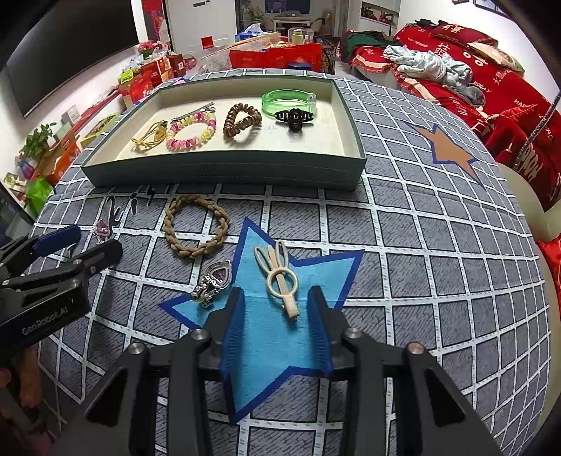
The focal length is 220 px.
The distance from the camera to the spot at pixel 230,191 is 17.3 cm.
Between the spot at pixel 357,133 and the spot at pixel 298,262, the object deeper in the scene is the spot at pixel 357,133.
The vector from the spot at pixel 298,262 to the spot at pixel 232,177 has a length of 8.8 cm.
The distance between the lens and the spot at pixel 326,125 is 22.7 cm.
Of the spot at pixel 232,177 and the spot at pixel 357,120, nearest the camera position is the spot at pixel 232,177.
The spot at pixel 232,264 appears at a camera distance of 14.1 cm.
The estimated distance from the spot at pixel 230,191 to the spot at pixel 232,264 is 6.6 cm.
